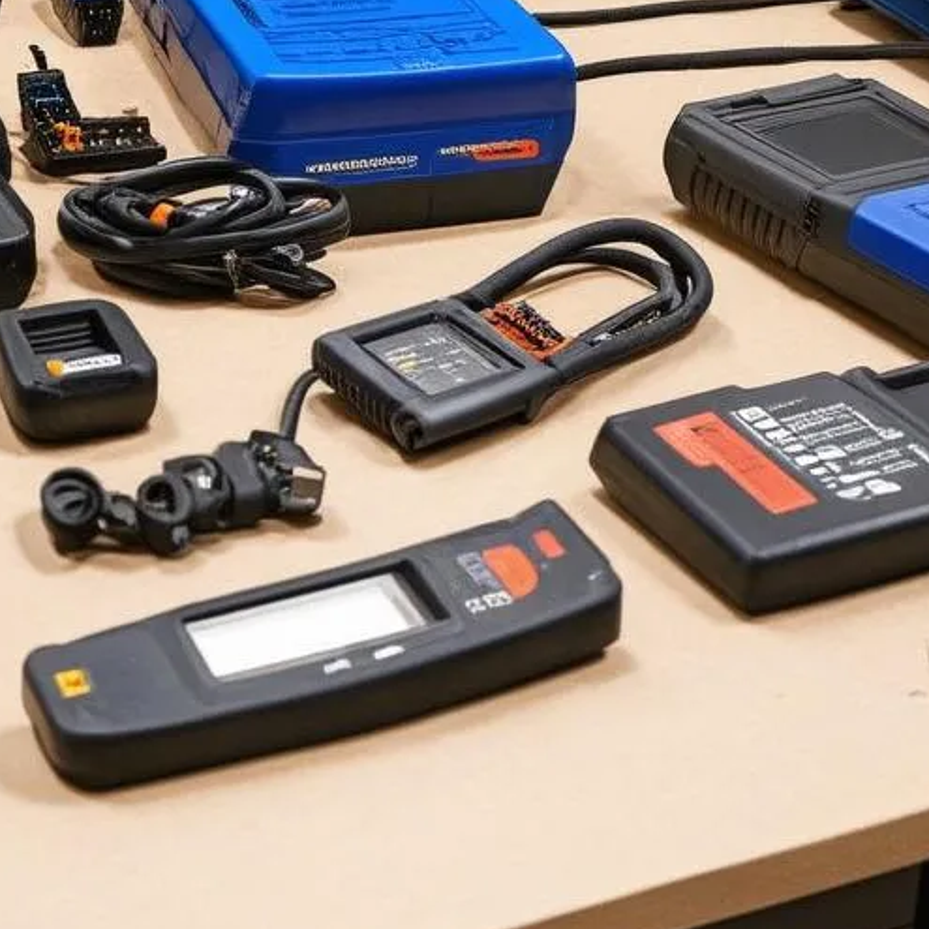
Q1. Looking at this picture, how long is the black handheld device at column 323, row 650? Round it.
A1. 0.2 m

